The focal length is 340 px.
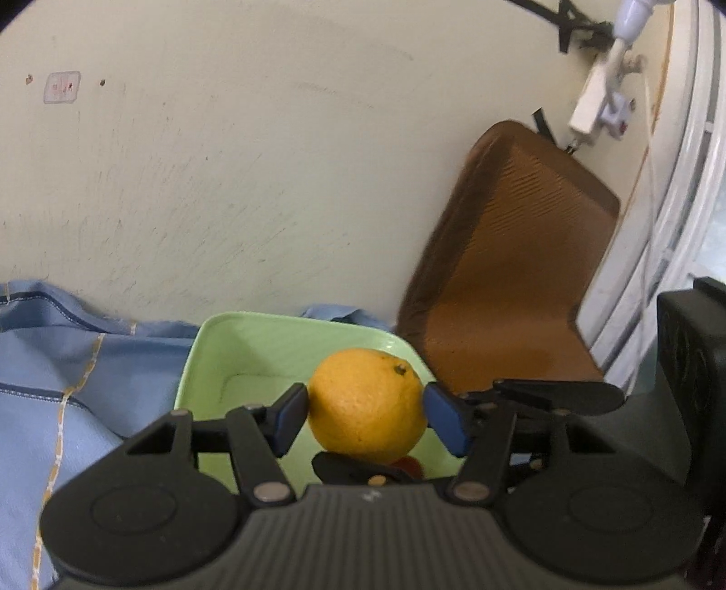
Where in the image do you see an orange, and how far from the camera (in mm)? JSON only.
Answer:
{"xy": [368, 404], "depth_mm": 141}

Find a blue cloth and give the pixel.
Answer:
[68,376]

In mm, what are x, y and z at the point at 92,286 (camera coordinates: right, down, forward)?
(-241, -22, 219)

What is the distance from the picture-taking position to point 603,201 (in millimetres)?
382

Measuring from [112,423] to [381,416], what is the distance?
17.8 cm

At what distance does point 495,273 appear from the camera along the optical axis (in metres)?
0.363

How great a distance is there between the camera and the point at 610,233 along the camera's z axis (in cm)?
44.0

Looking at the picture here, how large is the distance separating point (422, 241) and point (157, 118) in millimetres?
264

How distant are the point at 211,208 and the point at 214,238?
1.02 inches

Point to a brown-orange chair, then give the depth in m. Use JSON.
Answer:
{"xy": [512, 272], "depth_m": 0.374}

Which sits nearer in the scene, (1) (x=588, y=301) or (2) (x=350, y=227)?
(2) (x=350, y=227)

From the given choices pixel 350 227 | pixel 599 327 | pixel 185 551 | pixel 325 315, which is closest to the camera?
pixel 185 551

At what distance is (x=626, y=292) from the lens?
19.45 inches

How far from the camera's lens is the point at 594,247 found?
433 mm

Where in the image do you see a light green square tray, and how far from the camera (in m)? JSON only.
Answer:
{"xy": [235, 349], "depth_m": 0.260}

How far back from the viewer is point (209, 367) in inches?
8.58

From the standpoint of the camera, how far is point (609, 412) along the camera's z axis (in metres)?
0.129

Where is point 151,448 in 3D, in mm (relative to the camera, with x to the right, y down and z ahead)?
(-61, 38, 74)

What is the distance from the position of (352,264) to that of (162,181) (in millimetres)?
185

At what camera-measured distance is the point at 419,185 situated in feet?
0.964

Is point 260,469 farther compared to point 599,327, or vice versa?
point 599,327
